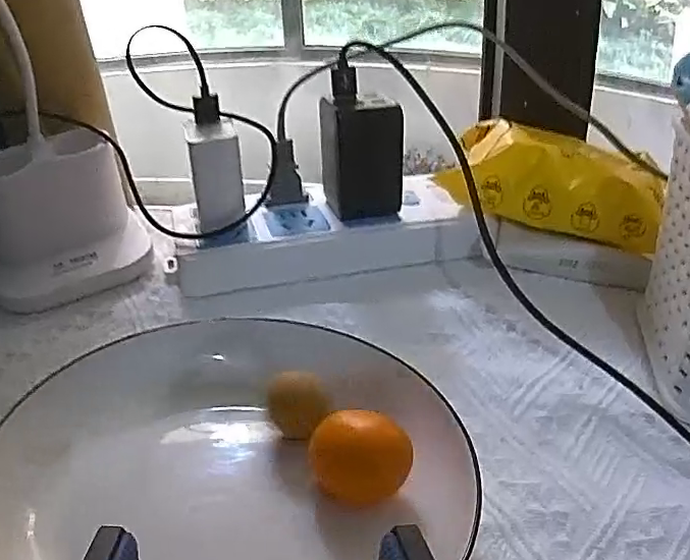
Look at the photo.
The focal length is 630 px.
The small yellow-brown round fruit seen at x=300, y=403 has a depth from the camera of 23.7 cm.
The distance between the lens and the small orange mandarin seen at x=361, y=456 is 20.4 cm.
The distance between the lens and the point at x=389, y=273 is 36.0 cm.
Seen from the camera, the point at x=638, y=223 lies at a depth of 32.9 cm.
